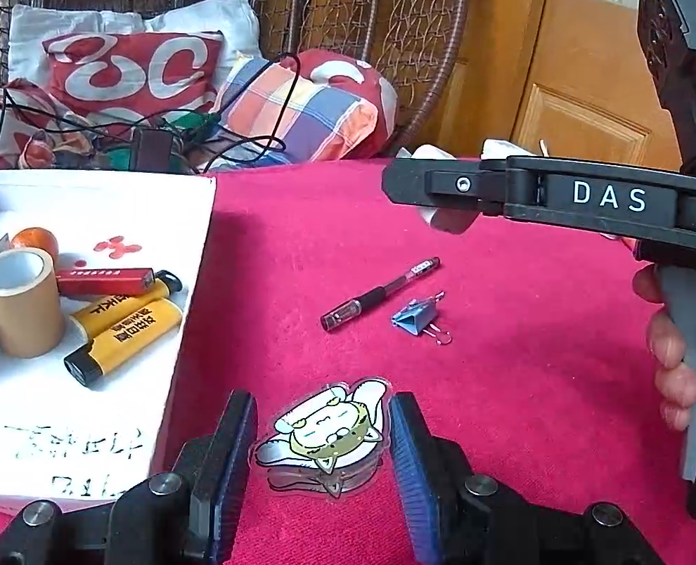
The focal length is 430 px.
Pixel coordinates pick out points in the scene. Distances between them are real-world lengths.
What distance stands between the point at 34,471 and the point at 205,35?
90.1cm

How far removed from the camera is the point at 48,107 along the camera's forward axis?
55.7 cm

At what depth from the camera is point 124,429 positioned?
0.185 meters

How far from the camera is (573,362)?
0.302 metres

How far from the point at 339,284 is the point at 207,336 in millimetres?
113

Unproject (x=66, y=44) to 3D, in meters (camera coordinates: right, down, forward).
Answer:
(-0.522, -0.463, 0.600)

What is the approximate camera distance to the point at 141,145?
42.9 cm

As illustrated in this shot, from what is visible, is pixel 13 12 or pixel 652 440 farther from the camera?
pixel 13 12

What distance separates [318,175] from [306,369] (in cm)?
32.2

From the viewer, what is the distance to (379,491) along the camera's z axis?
19.1 cm

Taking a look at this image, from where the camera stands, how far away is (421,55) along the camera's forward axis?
68.4 cm

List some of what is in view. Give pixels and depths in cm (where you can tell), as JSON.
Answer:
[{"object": "pen", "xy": [379, 293], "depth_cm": 31.8}, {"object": "flat sticker", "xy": [321, 439], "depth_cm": 10.6}, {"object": "blue clip", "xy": [417, 317], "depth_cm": 29.5}, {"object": "tape roll", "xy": [19, 302], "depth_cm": 18.1}, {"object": "red tabletop", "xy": [501, 404], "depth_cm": 25.4}, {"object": "white box", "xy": [184, 288]}]

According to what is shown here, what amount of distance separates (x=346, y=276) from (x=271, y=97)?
0.435 m

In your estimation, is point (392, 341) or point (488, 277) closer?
point (392, 341)

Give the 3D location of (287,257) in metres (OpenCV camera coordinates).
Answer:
(-0.049, -0.020, 0.349)

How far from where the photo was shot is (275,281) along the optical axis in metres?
0.319

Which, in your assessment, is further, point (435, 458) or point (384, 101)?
point (384, 101)

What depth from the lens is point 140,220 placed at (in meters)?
0.355
